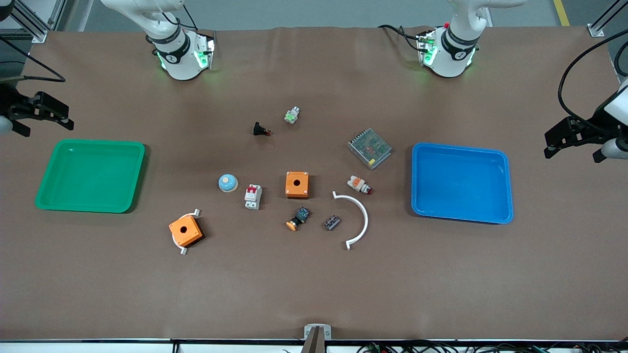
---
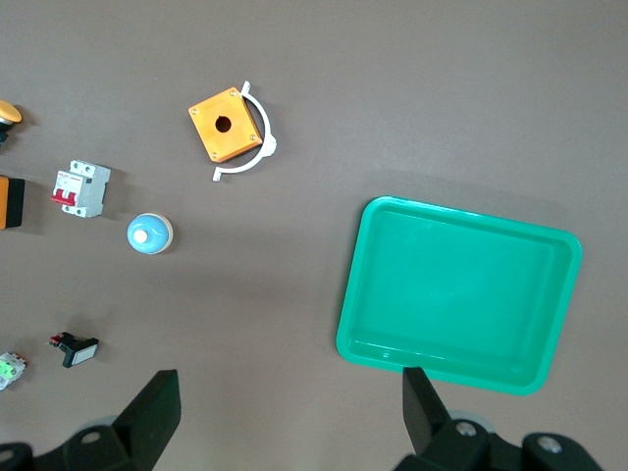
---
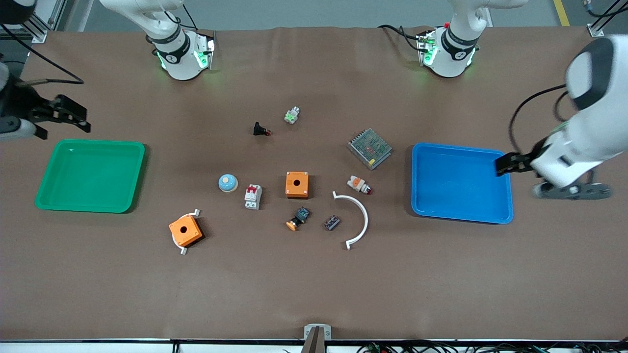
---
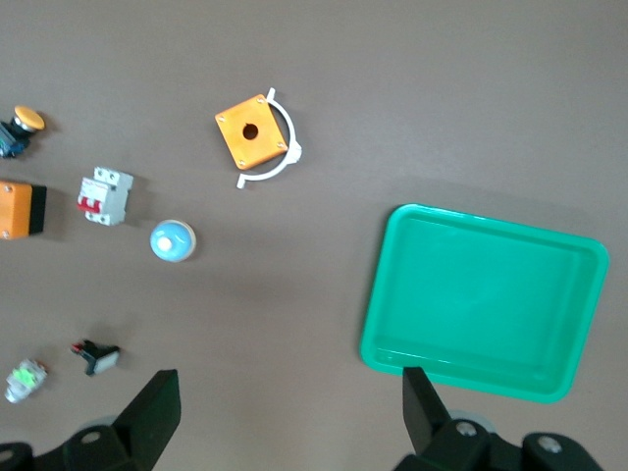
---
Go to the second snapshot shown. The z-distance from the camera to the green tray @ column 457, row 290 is 23.4 inches.
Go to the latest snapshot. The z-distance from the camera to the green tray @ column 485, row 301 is 23.3 inches.
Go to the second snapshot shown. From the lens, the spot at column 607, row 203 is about 22.4 inches away.
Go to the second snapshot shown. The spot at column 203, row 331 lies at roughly 24.3 inches from the camera.
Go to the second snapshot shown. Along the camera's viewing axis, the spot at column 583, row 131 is 21.9 inches out.
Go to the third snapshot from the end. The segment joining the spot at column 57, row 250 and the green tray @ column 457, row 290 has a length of 25.2 inches.
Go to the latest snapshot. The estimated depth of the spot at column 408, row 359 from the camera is 23.7 inches.
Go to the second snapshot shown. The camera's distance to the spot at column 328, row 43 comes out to 21.7 inches.
